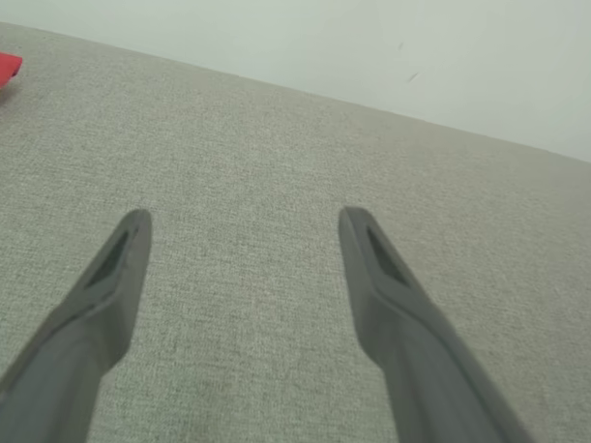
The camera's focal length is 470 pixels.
point (441,174) camera distance - 38.7 centimeters
depth to point (186,83) - 39.5 centimeters
distance between point (82,64) and point (34,150) - 14.5 centimeters
point (508,103) z-depth - 69.2 centimeters
